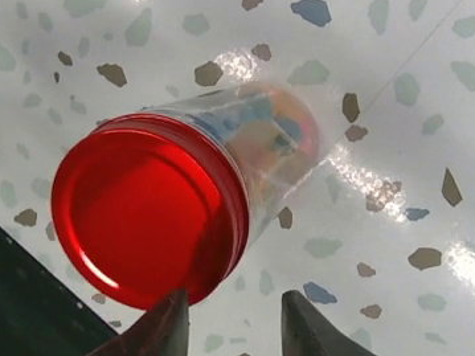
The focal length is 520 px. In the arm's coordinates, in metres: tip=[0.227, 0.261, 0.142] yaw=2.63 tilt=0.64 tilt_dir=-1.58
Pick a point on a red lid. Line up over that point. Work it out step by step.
Red lid: pixel (150, 203)
Going straight down, the gripper lands at: (323, 193)
Offset right in the image ~ -0.028 m
Offset up in the image ~ 0.026 m
Image right, in the arm's axes = (cos(yaw), sin(yaw)) = (cos(2.63), sin(2.63)) = (-0.872, 0.490)
Image up, in the arm's axes = (-sin(yaw), cos(yaw)) = (-0.490, -0.872)
Move = offset right * image right + offset up * image up = -0.028 * (-0.872, 0.490) + 0.026 * (-0.490, -0.872) = (0.012, -0.036) m
Target = tip + move = (0.227, 0.261) + (0.012, -0.036) = (0.239, 0.225) m
Distance to move = sqrt(0.012**2 + (-0.036)**2) = 0.038 m
Lined up to begin with (within 0.02 m)? 0.038 >= 0.02, so no
